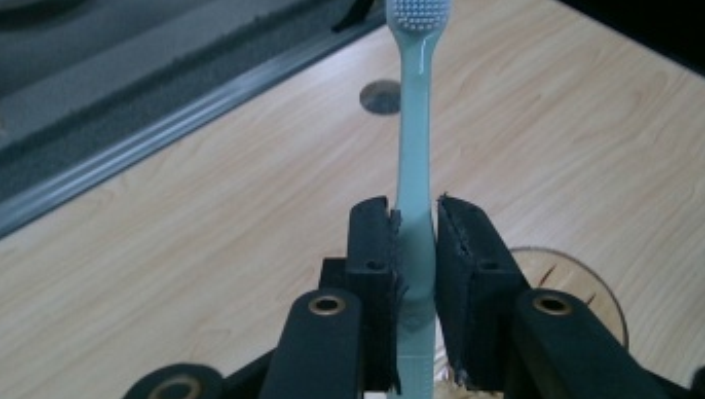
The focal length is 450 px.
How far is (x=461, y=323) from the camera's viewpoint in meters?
0.080

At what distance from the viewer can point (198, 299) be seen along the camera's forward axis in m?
0.331

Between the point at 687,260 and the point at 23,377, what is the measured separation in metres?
0.481

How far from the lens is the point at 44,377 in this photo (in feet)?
1.008

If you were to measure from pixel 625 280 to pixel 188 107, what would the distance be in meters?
1.211

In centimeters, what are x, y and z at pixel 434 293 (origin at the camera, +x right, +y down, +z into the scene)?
(1.8, 2.1, 9.7)

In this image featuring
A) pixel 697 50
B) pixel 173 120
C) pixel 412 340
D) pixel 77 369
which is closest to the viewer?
pixel 412 340

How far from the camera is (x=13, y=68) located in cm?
142.8

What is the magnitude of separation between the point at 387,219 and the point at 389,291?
22mm

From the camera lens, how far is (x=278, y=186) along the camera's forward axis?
0.384 m

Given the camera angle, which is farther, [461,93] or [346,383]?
[461,93]

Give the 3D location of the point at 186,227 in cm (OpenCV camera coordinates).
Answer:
(-13.5, 2.3, 36.7)

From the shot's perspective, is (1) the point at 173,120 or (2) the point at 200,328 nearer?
(2) the point at 200,328

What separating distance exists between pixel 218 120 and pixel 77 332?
21.5cm

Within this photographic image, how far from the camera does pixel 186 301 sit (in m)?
0.331

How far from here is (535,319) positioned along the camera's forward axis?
0.067 m

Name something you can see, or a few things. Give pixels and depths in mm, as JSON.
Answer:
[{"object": "pale green toothbrush", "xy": [416, 149], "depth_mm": 99}]

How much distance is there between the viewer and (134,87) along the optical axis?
134.4cm
